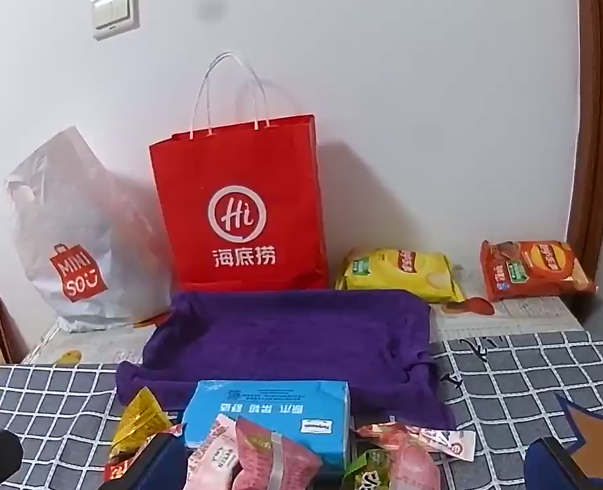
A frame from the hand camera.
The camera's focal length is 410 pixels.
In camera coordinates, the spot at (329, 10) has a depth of 56.7 centimetres.
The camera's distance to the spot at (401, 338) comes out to 48.5 centimetres.
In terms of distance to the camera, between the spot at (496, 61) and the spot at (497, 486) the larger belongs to the spot at (496, 61).
